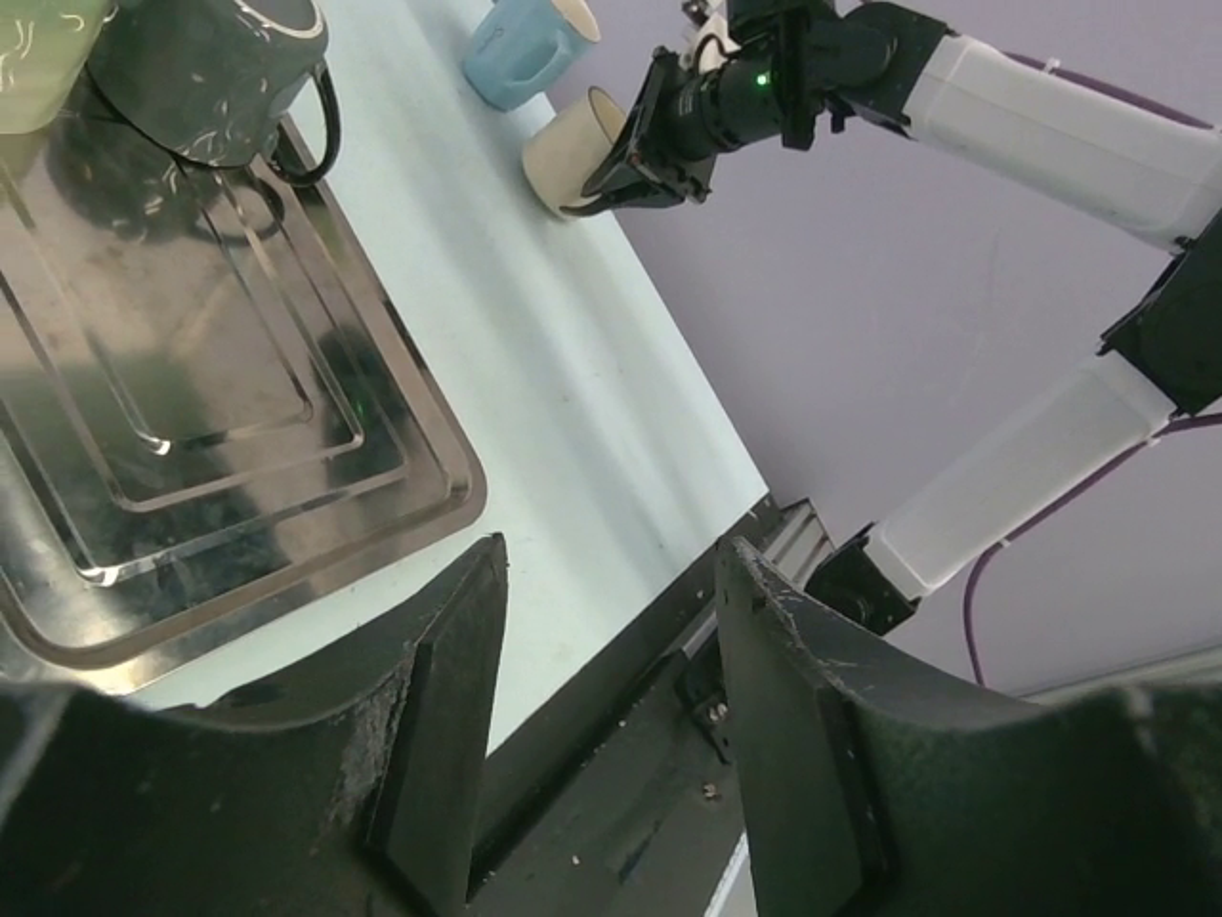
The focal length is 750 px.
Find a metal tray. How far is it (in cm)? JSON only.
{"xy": [231, 430], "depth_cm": 34.8}
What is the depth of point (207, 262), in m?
0.380
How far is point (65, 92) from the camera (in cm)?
33.3
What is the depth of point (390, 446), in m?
0.418
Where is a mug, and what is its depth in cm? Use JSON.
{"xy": [569, 148], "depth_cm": 64.1}
